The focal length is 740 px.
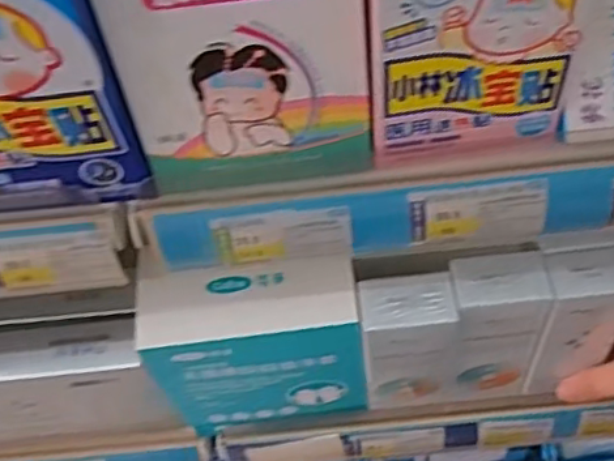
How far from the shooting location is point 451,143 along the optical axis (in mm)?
339

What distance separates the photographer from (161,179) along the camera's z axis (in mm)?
346

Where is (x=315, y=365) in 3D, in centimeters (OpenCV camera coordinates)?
(0.5, 7.8, 43.4)

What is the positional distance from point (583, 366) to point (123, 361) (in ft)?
0.903

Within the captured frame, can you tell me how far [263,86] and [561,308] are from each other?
0.203m

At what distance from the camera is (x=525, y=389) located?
483mm

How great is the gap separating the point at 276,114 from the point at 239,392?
0.684 ft

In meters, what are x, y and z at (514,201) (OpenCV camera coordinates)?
(0.100, -0.014, 0.353)

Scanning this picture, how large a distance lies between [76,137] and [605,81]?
0.233 metres

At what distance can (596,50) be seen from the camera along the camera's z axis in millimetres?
324

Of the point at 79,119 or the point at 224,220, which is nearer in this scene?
the point at 79,119

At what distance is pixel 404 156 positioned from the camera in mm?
343

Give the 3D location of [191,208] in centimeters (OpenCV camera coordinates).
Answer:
(-5.5, -1.1, 35.4)

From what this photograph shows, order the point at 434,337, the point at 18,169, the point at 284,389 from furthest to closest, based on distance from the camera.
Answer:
the point at 284,389
the point at 434,337
the point at 18,169

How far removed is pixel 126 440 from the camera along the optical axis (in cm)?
50.3

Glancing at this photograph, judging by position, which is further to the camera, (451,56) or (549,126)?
(549,126)

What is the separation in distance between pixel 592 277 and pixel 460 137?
119 millimetres

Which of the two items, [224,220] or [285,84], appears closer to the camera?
[285,84]

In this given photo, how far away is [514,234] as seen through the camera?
1.205ft

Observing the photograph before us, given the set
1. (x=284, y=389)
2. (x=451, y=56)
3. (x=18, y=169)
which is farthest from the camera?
(x=284, y=389)

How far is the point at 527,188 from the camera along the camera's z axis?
347mm

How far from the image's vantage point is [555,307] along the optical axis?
0.392 m

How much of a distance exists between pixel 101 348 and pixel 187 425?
101 mm
